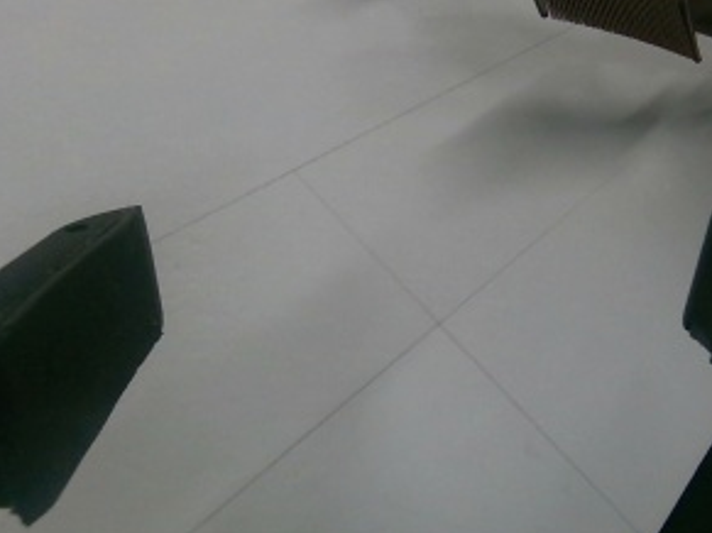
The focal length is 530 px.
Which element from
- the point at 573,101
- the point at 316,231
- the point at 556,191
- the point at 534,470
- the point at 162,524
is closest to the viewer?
the point at 162,524

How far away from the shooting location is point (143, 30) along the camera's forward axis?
0.865 feet

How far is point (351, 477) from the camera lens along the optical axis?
173 millimetres

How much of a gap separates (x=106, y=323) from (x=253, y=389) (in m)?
0.113

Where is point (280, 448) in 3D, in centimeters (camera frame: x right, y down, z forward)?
(-2.4, 6.0, 17.4)

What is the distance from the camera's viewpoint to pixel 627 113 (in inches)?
11.98

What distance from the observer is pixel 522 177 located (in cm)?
26.1

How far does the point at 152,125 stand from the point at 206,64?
4.7 cm

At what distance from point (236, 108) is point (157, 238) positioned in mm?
78

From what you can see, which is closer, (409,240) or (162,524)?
(162,524)

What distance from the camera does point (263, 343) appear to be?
192mm

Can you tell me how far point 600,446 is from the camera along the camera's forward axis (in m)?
0.194

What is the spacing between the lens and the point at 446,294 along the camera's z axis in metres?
0.217

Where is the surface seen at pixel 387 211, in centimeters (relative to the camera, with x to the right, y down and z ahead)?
(1.4, -2.4, 23.4)

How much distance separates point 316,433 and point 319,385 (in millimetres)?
17

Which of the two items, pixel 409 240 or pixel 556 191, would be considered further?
pixel 556 191

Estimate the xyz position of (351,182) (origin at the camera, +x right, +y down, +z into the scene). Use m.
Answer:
(-0.002, -0.038, 0.239)

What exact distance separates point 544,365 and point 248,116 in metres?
0.171

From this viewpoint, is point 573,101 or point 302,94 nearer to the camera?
point 302,94

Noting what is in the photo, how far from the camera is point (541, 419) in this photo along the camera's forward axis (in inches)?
7.71

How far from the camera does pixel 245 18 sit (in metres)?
0.283

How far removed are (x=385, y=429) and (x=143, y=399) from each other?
8.0 centimetres

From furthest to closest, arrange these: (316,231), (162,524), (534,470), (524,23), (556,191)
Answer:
(524,23), (556,191), (316,231), (534,470), (162,524)
